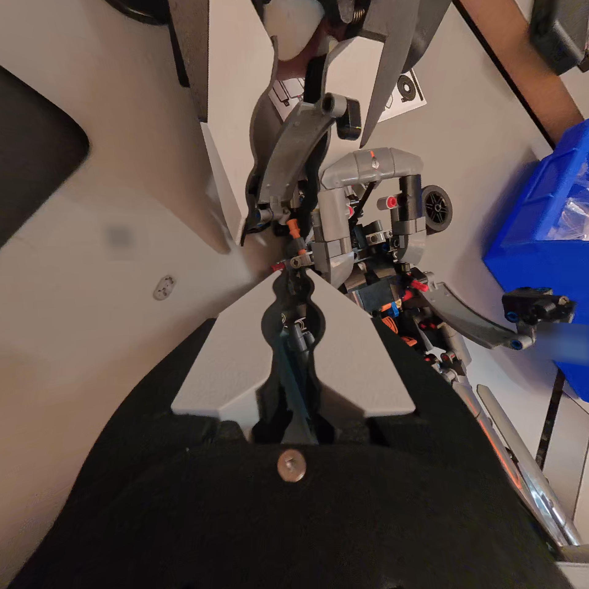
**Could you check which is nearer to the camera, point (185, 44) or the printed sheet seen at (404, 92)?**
Point (185, 44) is nearer the lens.

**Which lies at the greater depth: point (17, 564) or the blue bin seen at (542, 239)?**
I think the blue bin seen at (542, 239).

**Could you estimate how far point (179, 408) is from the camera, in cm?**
Maybe 6.4 cm.

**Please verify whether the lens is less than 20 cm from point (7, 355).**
yes

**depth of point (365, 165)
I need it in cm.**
Roughly 12.3 cm.

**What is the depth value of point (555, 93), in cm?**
Looks like 28.8 cm.

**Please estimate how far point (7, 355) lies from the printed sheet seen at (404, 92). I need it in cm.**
I get 34.9 cm.

